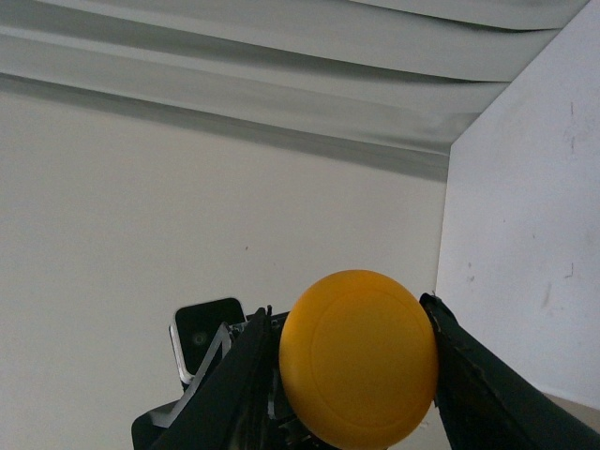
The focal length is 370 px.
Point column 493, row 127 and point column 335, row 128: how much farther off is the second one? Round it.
Point column 335, row 128 sits 0.18 m further back.
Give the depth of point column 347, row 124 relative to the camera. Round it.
I'd estimate 0.81 m.
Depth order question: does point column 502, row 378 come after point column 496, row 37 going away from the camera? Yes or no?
No.
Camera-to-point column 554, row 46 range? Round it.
I'd say 0.52 m.
